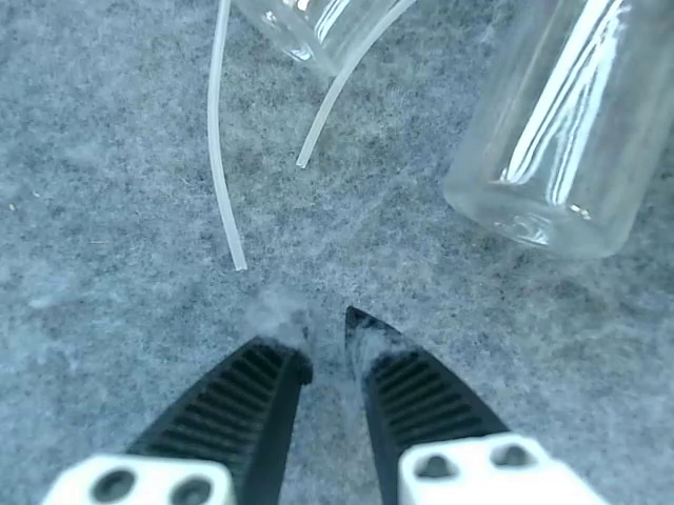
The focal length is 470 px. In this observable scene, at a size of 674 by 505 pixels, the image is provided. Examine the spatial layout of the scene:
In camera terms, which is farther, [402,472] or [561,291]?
[561,291]

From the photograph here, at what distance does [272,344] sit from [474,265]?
0.198 ft

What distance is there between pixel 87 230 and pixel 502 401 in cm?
13.3

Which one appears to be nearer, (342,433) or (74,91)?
(342,433)

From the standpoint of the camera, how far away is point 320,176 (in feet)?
0.464

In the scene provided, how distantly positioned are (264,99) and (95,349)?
0.093 metres

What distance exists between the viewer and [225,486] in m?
0.071

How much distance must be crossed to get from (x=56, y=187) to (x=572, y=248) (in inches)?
6.17

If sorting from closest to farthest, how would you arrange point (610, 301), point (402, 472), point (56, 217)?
point (402, 472) < point (610, 301) < point (56, 217)

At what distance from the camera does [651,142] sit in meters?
0.129

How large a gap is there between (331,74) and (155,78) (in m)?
0.056

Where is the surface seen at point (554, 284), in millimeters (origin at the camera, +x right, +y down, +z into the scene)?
(59, 9, 130)

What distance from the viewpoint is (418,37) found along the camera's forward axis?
0.465 ft

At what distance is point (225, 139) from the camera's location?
146 mm

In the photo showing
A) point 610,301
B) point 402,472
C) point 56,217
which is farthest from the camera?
point 56,217

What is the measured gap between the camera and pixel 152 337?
0.143 m

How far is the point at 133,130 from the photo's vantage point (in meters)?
0.151

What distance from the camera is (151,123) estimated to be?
15.0cm

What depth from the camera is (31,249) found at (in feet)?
0.497

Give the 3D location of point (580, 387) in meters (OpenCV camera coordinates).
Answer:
(0.065, 0.036, 0.127)

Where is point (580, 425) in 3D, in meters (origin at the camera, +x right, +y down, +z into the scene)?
(0.064, 0.046, 0.126)

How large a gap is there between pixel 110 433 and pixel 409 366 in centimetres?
9.6

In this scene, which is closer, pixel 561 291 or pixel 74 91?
pixel 561 291
